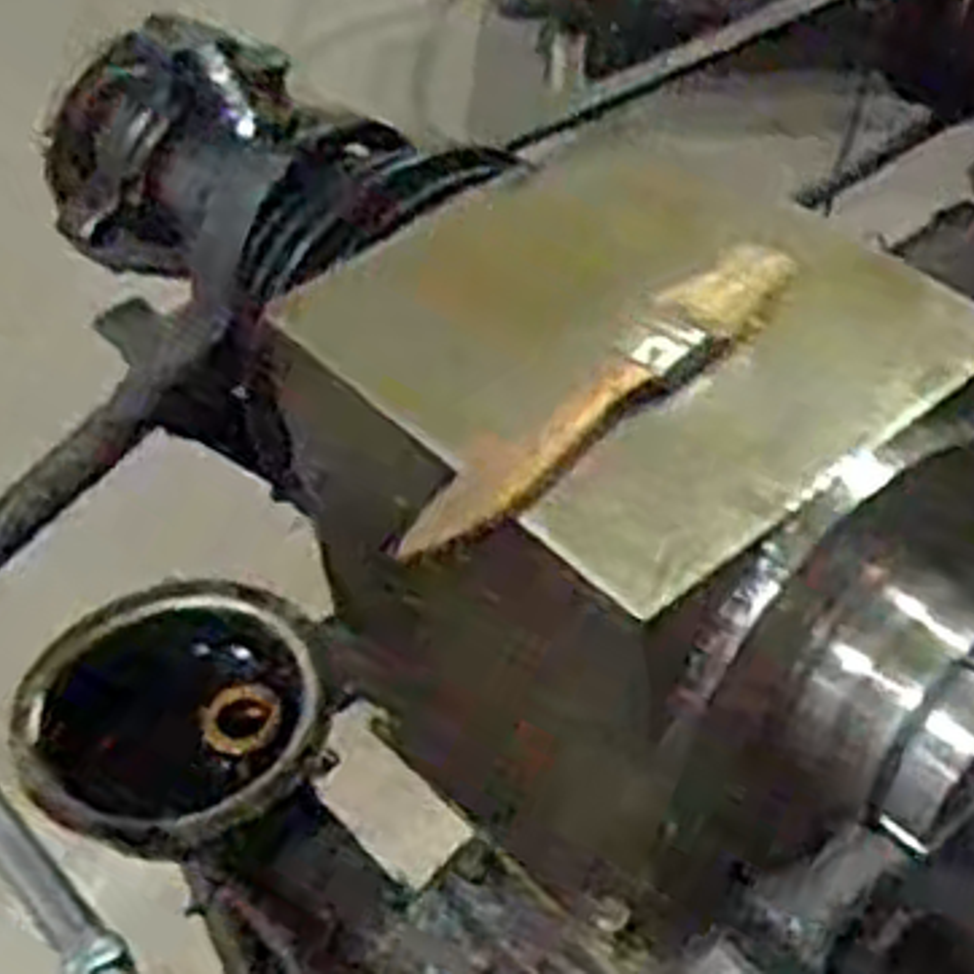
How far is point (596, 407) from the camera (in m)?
0.447
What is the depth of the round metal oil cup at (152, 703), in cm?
70.6
